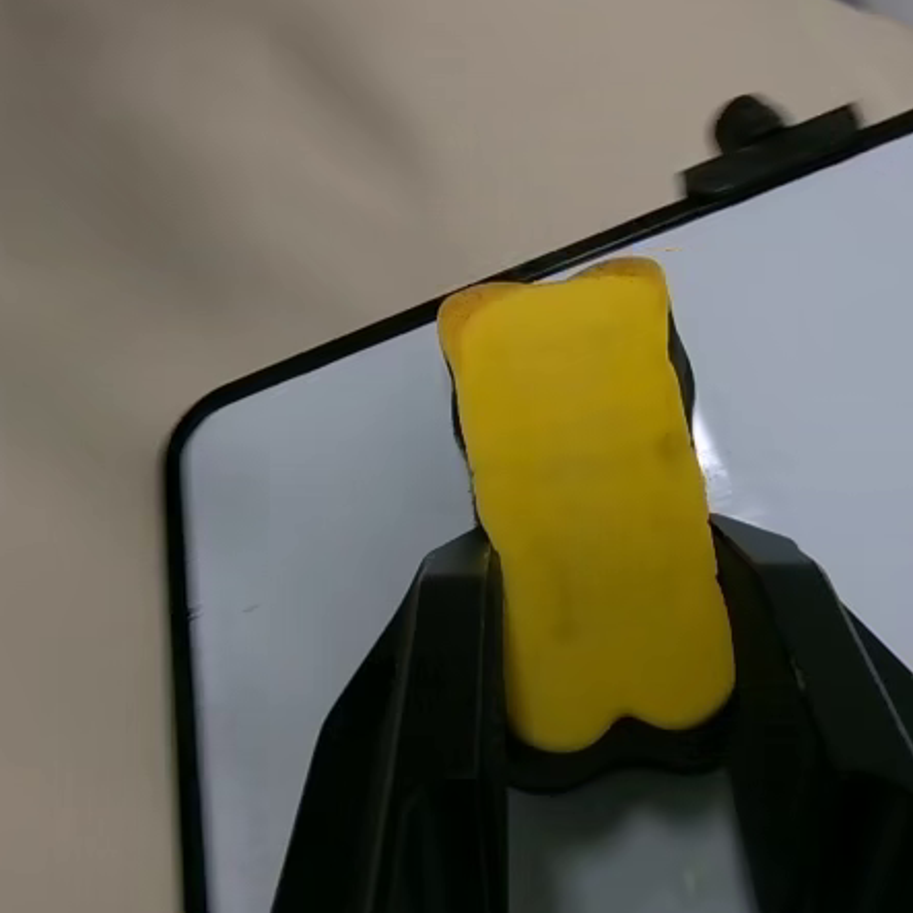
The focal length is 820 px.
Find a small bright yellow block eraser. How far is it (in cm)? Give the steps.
Location: (590, 501)
Edges: (484, 525), (703, 486)
Span in the image = sqrt((703 - 484)**2 + (525 - 486)**2) = 222 px
Real span ~ 2.5 cm
Depth = focal length * real span / span in the image = 820 * 2.5 / 222 = 9.2 cm
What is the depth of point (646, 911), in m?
0.088
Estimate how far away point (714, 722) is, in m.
0.080
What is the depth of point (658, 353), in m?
0.096
